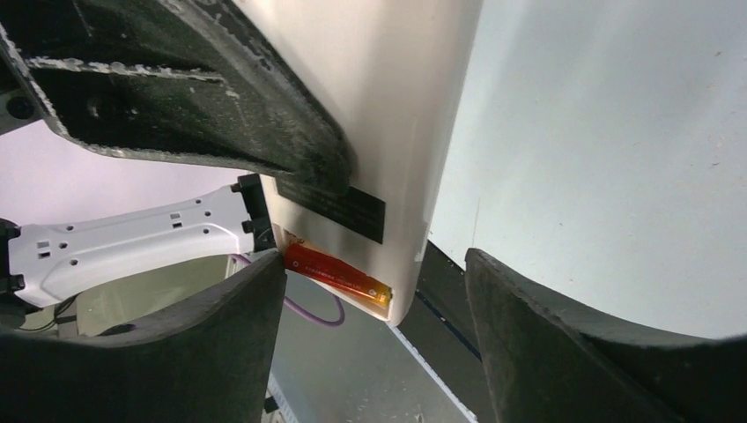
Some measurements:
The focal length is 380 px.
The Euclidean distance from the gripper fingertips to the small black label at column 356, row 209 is fifty-seven millimetres.
